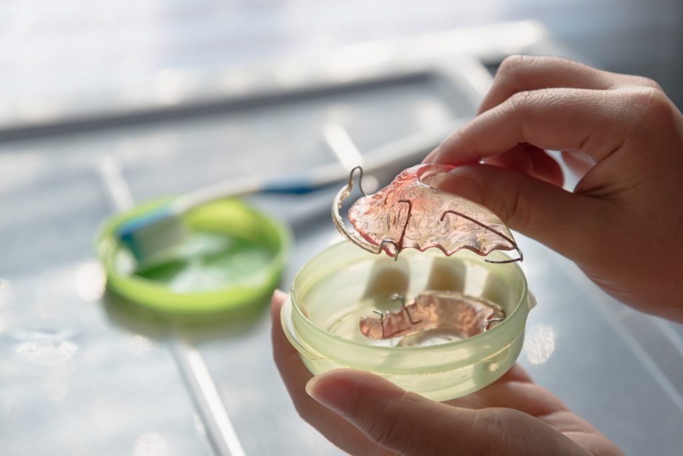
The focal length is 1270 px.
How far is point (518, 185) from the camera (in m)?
0.421
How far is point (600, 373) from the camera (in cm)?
47.7
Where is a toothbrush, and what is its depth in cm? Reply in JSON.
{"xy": [174, 230], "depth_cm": 54.9}
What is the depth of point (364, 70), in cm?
67.0
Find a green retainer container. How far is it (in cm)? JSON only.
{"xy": [408, 277], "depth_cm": 45.0}
